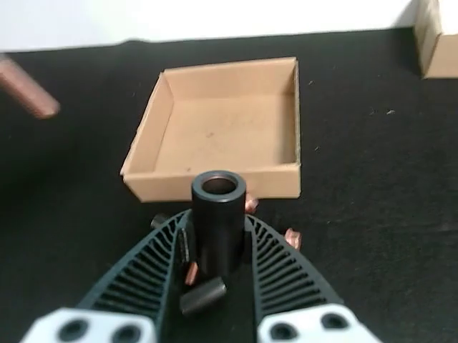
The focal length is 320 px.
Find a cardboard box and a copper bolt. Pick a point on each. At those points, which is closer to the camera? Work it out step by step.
Cardboard box: at (225, 116), depth ≈ 38.5 cm
Copper bolt: at (293, 237), depth ≈ 26.0 cm
Comparison: 26.0 < 38.5
Closer: copper bolt
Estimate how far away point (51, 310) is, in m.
0.275
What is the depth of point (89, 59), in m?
0.550
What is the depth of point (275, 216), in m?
0.290
